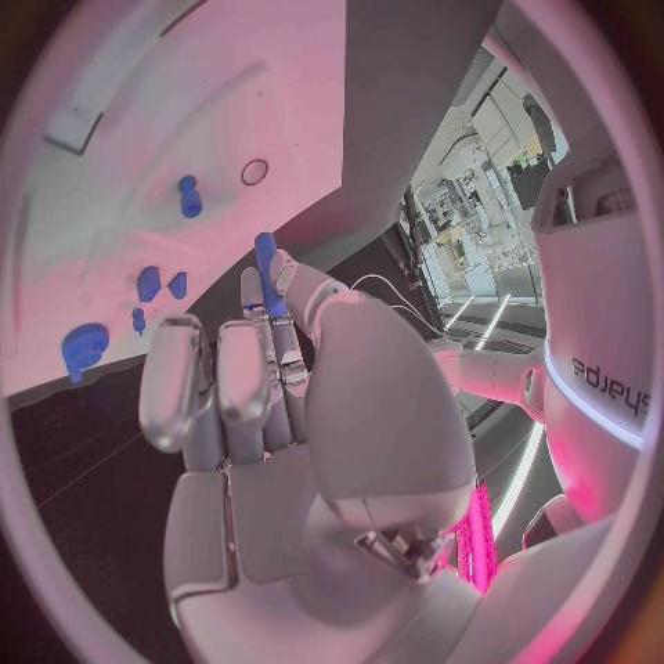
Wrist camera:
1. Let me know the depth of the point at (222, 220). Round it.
Roughly 0.15 meters.
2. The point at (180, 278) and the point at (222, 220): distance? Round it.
Roughly 0.07 meters.
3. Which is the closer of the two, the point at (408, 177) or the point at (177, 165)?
The point at (177, 165).
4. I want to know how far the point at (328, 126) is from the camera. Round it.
Roughly 0.12 meters.
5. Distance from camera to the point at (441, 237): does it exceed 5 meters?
No.
